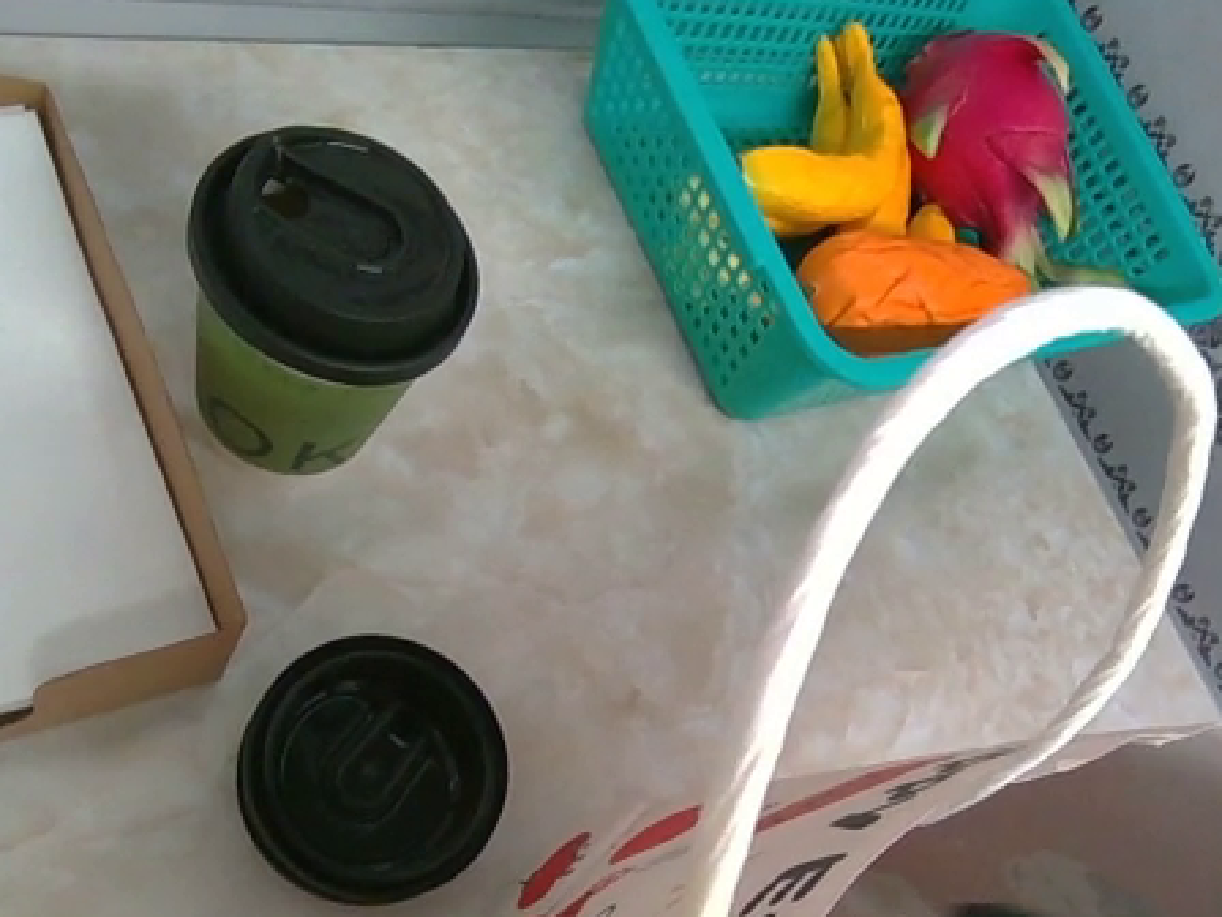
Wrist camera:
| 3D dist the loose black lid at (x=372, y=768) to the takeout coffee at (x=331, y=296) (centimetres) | 15.8 |
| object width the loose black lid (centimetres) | 9.0 |
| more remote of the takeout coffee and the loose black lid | loose black lid |
